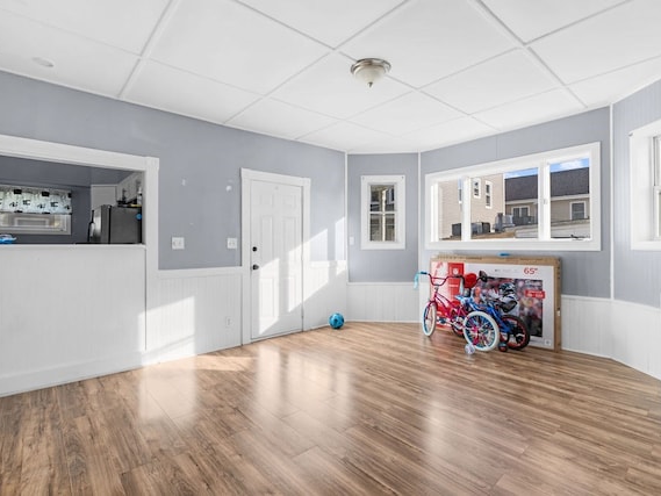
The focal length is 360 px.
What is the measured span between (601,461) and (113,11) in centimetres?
403

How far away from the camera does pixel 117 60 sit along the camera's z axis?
113 inches

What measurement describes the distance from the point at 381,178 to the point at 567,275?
2.89 meters

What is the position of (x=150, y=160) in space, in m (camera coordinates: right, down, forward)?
(-1.91, -0.92, 3.76)

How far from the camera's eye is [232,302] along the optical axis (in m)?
4.44

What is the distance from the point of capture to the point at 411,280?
5718 mm

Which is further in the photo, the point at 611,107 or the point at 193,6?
the point at 611,107

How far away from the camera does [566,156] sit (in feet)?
14.0

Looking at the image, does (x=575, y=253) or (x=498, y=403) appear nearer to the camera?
(x=498, y=403)

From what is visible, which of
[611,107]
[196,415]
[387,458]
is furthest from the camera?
[611,107]

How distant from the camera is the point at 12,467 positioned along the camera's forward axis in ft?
6.62

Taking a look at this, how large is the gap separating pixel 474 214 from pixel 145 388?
4.68 meters

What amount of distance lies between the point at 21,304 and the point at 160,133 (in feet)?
6.87

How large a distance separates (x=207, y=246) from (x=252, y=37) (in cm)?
241

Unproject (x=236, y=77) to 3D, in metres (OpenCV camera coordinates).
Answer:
(-0.84, -1.52, 3.16)

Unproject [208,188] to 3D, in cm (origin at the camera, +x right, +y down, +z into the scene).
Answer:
(-145, -71, 423)

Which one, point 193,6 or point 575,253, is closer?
point 193,6

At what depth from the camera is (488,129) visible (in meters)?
4.68

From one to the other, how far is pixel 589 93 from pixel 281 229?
3.78 meters

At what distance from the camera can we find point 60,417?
262 centimetres

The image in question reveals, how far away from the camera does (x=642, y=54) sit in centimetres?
285

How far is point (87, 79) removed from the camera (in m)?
3.16

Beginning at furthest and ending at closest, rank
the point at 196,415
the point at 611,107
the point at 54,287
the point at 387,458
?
the point at 611,107 > the point at 54,287 > the point at 196,415 > the point at 387,458
